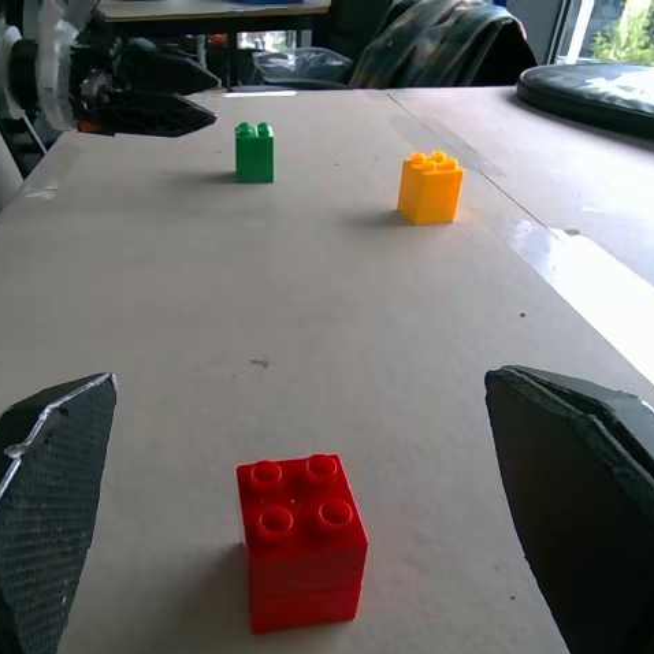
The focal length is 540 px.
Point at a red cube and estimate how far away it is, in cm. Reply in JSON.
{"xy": [303, 538], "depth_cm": 13.8}
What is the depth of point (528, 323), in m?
0.27
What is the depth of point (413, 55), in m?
1.03
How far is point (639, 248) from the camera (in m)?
0.33
